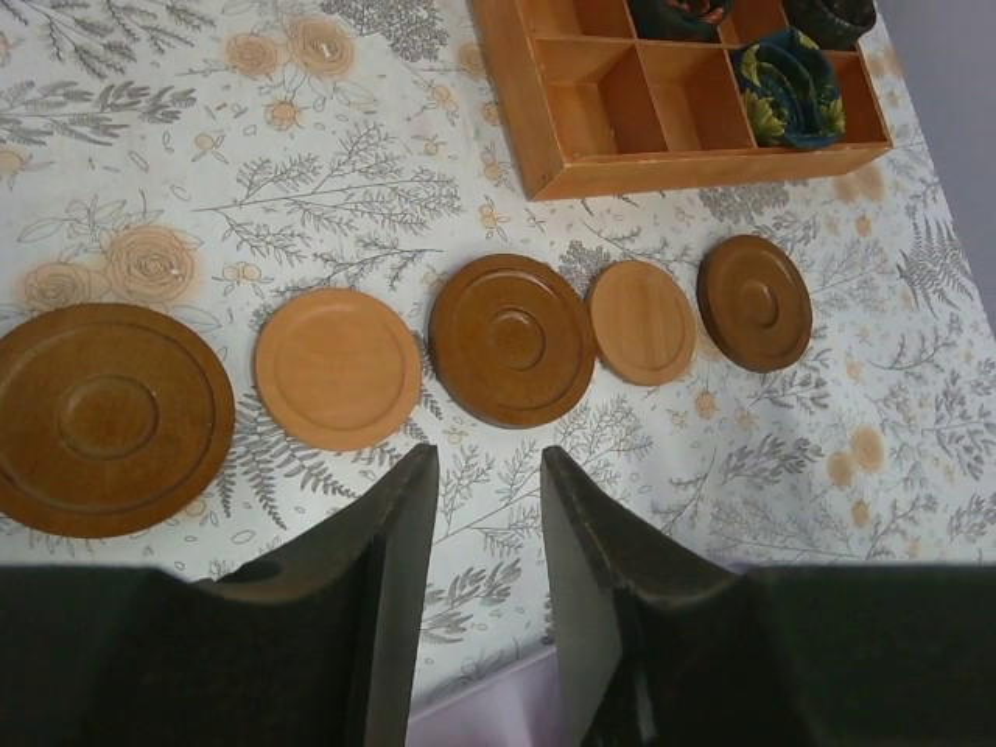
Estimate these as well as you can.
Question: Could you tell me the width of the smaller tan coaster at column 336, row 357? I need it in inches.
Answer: 3.4 in

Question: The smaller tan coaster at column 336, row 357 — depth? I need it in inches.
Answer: 12.9 in

